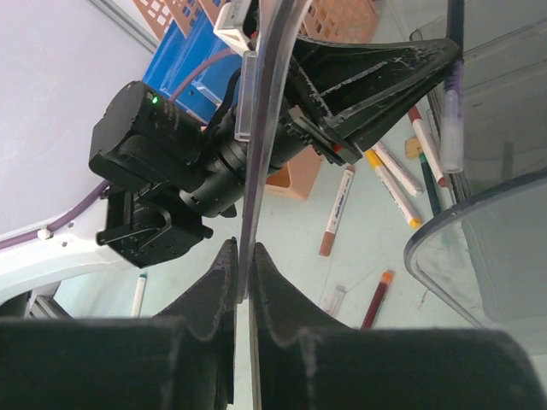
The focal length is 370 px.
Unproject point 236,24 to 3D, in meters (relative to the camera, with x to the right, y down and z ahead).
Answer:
(-0.029, -0.140, 0.284)

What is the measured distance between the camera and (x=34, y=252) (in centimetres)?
31.4

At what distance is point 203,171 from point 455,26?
18.8 centimetres

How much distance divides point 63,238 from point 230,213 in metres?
0.150

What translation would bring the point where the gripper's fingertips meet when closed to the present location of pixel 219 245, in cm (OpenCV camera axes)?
(-7.6, 4.8, 43.9)

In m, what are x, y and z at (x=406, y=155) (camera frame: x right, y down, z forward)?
(0.159, -0.059, 0.454)

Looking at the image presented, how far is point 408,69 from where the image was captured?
0.228 meters

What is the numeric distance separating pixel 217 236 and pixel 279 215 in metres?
0.120

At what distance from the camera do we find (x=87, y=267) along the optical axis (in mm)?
324

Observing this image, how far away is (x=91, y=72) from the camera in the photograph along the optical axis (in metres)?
0.905

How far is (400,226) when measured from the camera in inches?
16.93

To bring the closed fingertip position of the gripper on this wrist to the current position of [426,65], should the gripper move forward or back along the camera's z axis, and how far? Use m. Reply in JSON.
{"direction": "forward", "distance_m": 0.074}

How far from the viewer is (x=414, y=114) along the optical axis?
45.4cm

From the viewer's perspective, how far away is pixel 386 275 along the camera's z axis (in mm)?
412

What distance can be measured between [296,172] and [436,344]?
468mm

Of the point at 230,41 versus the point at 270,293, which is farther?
the point at 230,41

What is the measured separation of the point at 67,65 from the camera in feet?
2.816

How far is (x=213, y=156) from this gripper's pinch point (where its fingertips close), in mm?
138

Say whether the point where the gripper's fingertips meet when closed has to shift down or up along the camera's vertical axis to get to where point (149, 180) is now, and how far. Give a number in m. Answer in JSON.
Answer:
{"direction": "up", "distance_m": 0.035}

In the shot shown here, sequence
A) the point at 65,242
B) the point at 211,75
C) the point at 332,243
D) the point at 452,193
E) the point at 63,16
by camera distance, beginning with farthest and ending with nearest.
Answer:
the point at 63,16, the point at 211,75, the point at 332,243, the point at 452,193, the point at 65,242

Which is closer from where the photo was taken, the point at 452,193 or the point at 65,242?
the point at 65,242

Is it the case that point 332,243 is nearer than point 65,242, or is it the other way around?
point 65,242

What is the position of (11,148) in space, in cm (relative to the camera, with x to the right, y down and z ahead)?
(-60.0, -13.0, 79.8)

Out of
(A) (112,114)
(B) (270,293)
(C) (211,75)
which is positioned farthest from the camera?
(C) (211,75)

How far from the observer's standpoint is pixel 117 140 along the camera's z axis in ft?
0.768

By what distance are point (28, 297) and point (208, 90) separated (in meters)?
0.342

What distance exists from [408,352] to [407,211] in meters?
0.414
